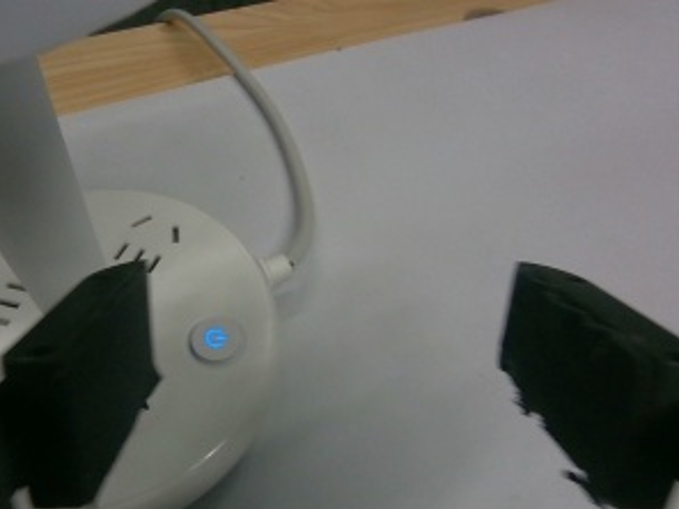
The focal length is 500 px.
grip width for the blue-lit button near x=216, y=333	1.6 cm
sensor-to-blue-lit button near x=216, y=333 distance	15.8 cm
